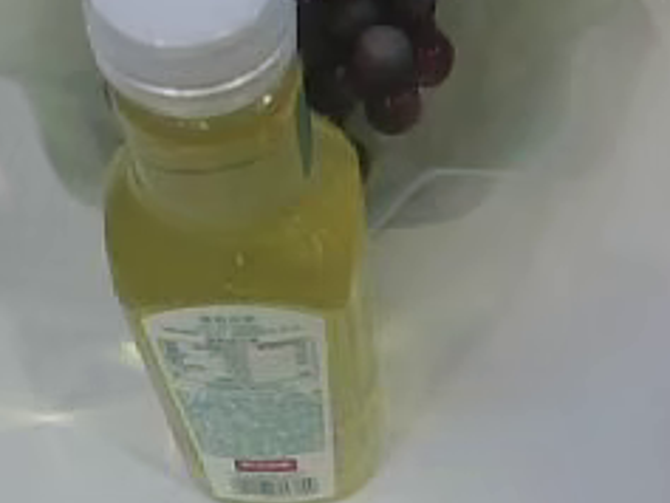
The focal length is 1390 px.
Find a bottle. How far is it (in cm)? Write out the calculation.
Position in the image: (238, 204)
Endpoints: (106, 214), (359, 191)
Span in the image = √((359 − 106)² + (214 − 191)²) = 254 px
Actual span ≈ 5.9 cm
Depth = focal length × actual span ÷ span in the image = 1390 × 5.9 ÷ 254 = 32.3 cm
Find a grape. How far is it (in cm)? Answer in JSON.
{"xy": [394, 108], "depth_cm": 44.8}
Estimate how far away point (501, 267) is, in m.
0.47
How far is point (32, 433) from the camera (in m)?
0.45
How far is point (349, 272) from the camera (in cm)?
32.9
